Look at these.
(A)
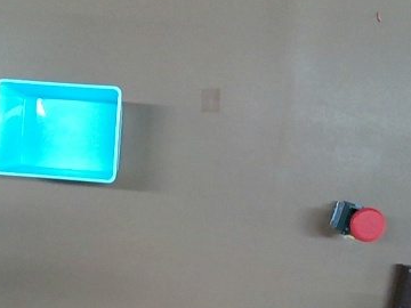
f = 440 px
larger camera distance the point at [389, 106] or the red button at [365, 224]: The point at [389, 106]
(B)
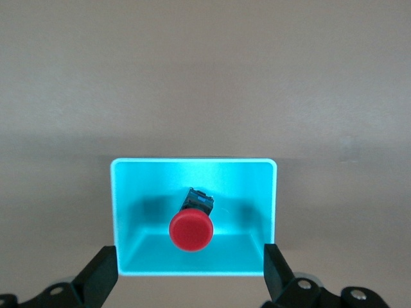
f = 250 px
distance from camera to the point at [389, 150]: 11.3 inches
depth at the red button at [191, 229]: 8.3 inches
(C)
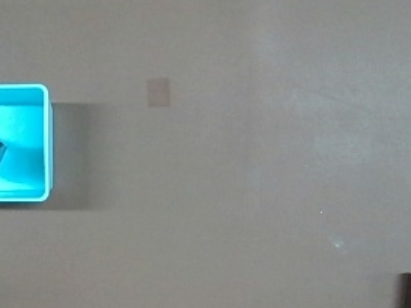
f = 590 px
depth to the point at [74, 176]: 23.6 inches
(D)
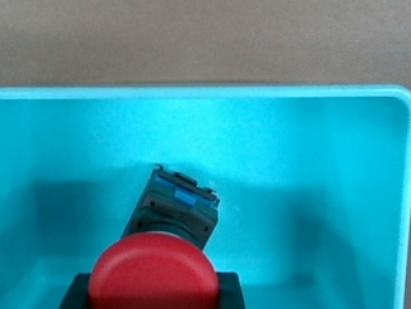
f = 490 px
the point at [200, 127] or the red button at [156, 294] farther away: The point at [200, 127]
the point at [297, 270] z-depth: 9.1 inches
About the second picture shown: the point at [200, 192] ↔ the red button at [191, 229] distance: 3.2 inches
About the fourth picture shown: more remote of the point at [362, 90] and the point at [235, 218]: The point at [235, 218]
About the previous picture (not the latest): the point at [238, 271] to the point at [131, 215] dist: 5.0 inches
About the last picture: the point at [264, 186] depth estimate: 8.7 inches
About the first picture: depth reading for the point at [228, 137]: 22.5 inches
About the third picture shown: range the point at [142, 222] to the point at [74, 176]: 3.4 inches
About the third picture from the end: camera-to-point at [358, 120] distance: 11.1 inches
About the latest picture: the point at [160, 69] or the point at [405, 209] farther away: The point at [160, 69]
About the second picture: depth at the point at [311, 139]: 11.2 inches
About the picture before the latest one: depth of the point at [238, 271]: 24.1 inches
